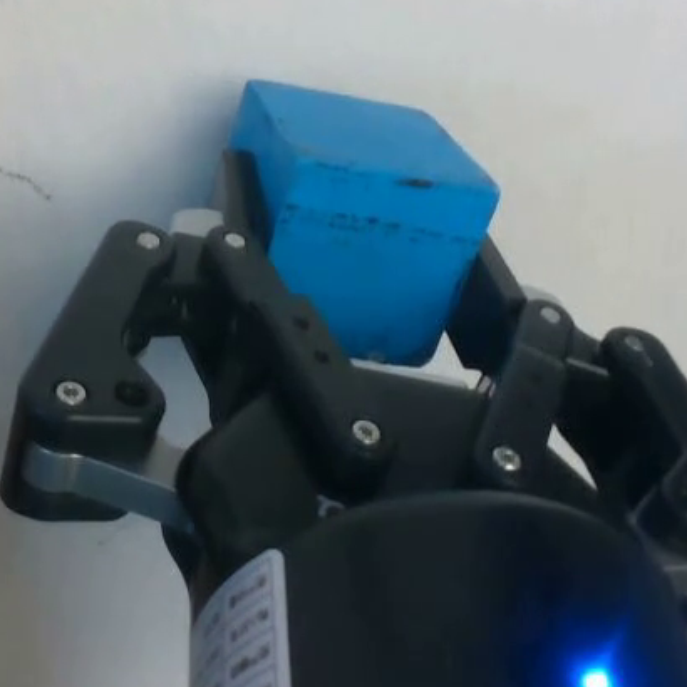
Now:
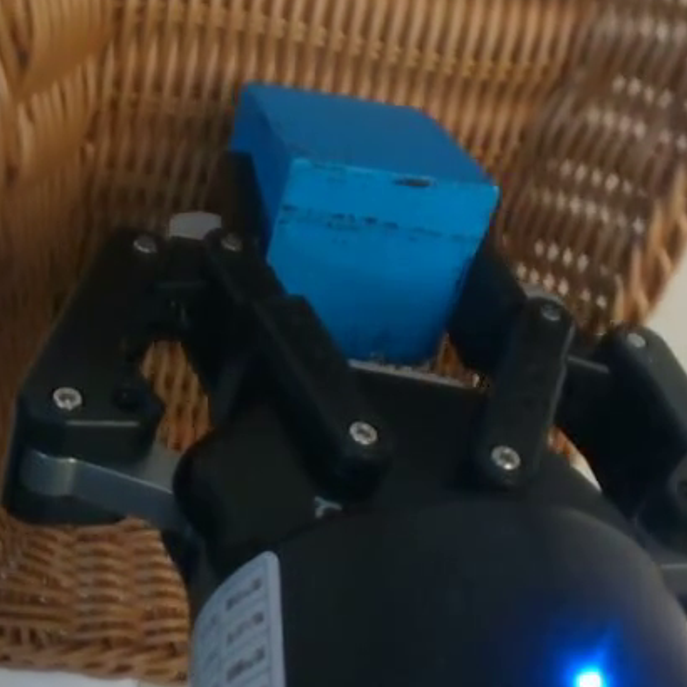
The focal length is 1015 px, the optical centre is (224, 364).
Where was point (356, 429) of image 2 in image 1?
moved
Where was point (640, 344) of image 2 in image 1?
moved
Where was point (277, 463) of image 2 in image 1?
moved
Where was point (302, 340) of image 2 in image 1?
moved
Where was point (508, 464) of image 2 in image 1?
moved
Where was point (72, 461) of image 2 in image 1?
moved
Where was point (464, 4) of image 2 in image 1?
out of view
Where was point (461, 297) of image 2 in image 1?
moved
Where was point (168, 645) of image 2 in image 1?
out of view
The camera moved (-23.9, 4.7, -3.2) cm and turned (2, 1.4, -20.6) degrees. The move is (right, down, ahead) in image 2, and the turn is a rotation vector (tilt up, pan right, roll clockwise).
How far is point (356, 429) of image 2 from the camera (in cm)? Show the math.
Match in image 1: it moved, so can't triangulate
Depth ≈ 14.0 cm
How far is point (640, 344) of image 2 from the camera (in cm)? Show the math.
Match in image 1: it moved, so can't triangulate
Depth ≈ 19.2 cm
